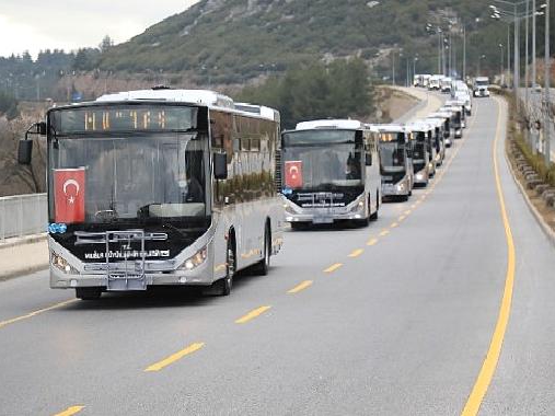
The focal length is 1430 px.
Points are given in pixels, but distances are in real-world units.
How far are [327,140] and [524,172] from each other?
104ft

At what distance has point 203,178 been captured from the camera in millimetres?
20473

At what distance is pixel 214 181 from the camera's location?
20772mm

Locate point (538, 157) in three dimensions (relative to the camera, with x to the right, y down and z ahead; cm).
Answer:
(1402, -274, 7711)

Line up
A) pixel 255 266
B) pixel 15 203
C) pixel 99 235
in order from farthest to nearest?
pixel 15 203 → pixel 255 266 → pixel 99 235

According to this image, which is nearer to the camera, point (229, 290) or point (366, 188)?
point (229, 290)

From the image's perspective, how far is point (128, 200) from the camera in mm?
20241

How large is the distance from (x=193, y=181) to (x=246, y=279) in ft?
17.5

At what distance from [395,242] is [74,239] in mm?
15505

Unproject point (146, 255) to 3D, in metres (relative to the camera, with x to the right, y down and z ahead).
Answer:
(-1.86, 0.67, 20.23)

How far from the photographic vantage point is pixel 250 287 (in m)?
23.7

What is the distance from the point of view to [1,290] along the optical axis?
2485 centimetres

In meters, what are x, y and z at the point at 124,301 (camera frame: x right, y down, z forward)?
(-2.35, 1.44, 21.91)

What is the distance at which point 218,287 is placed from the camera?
72.8 feet

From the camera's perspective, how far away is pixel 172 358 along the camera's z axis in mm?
14652

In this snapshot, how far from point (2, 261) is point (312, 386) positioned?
62.4ft

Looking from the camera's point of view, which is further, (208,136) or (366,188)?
(366,188)

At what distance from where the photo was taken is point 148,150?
67.1 feet

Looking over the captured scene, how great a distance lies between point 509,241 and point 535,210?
477 inches

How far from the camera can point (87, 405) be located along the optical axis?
11.6 meters

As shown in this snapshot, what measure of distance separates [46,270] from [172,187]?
31.3 ft

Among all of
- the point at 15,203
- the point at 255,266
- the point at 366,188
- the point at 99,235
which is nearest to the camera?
the point at 99,235

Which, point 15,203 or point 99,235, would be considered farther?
point 15,203
